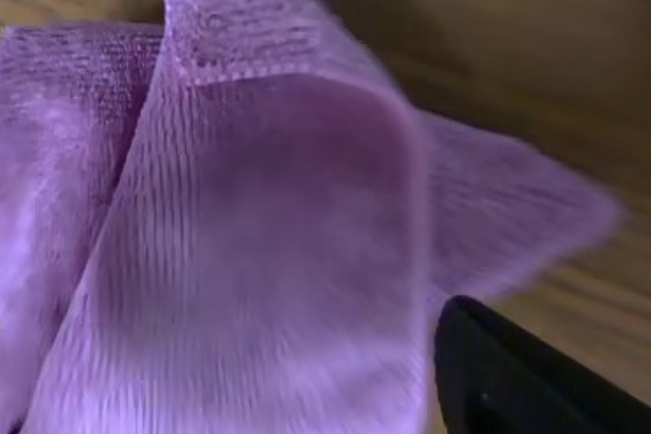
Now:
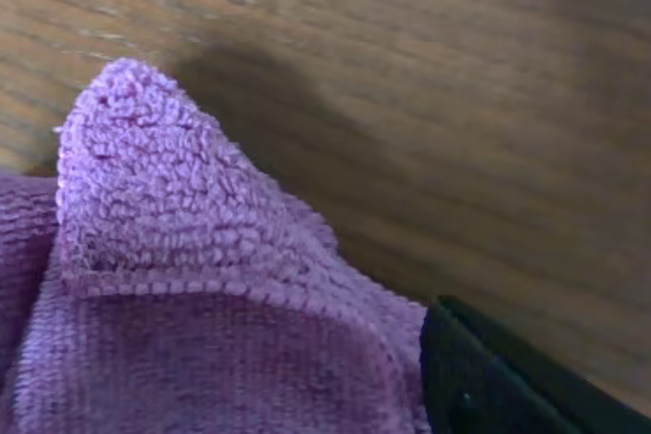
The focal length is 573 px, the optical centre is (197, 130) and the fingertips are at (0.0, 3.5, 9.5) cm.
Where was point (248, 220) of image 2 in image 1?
[313, 25]
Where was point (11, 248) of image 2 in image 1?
[120, 65]
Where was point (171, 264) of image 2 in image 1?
[257, 57]
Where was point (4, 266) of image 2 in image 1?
[115, 77]
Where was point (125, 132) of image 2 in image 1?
out of view
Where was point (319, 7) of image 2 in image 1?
out of view
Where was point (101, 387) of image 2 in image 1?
[202, 157]
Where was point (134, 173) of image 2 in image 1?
out of view
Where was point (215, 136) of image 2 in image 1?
out of view
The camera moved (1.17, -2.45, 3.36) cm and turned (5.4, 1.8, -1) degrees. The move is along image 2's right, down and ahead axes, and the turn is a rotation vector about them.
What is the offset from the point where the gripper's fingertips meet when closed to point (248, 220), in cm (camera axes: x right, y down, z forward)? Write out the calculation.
Match in image 1: (313, 25)
Lens distortion: small
With the camera's turn undone = (313, 25) rotated by (-5.4, -1.8, 1) degrees = (294, 82)
Parallax in y = 82 - 220 = -138 px
Pixels from centre = 82 - 130 = -48 px
Depth = (focal length · move down - pixels from centre · move ahead) / parallax = (573 · (-2.45) - (-48) · 3.36) / (-138) = (-1403.85 - (-161.28)) / (-138) = -1242.57 / (-138) = 9.0 cm
Right of the camera = (x - centre x) · depth / focal length = (248 - 197) · 9.0 / 573 = 0.8 cm
Down from the camera = (y - centre y) · depth / focal length = (220 - 130) · 9.0 / 573 = 1.4 cm
From the fingertips = (right, down, depth) - fingertips = (0.8, 1.4, 9.0) - (0.0, 3.5, 9.5) = (0.8, -2.1, -0.5) cm
Between the fingers? no
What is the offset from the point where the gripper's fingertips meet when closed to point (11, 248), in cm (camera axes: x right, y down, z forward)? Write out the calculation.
Match in image 1: (120, 65)
Lens distortion: small
With the camera's turn undone = (120, 65) rotated by (-5.4, -1.8, 1) degrees = (103, 118)
Parallax in y = 118 - 248 = -130 px
Pixels from centre = 118 - 130 = -12 px
Depth = (focal length · move down - pixels from centre · move ahead) / parallax = (573 · (-2.45) - (-12) · 3.36) / (-130) = (-1403.85 - (-40.32)) / (-130) = -1363.53 / (-130) = 10.5 cm
Right of the camera = (x - centre x) · depth / focal length = (11 - 197) · 10.5 / 573 = -3.4 cm
Down from the camera = (y - centre y) · depth / focal length = (248 - 130) · 10.5 / 573 = 2.2 cm
From the fingertips = (right, down, depth) - fingertips = (-3.4, 2.2, 10.5) - (0.0, 3.5, 9.5) = (-3.4, -1.3, 1.0) cm
Between the fingers? maybe
